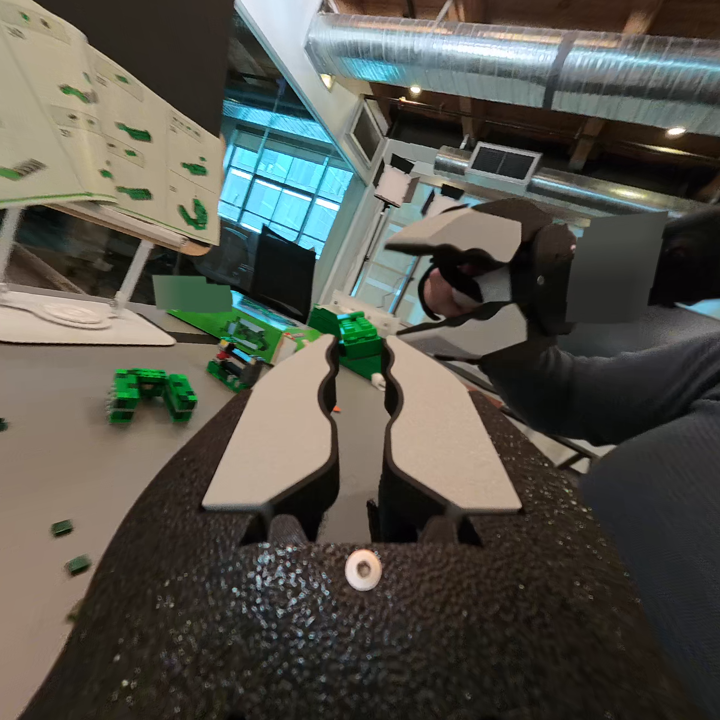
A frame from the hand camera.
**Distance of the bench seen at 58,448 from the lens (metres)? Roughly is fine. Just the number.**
0.24

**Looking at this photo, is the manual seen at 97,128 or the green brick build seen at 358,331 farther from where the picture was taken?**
manual

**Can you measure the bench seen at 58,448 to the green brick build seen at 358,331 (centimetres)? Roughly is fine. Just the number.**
27

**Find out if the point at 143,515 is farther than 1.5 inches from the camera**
Yes

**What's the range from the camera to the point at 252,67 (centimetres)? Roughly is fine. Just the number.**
407

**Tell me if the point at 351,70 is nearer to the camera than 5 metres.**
Yes

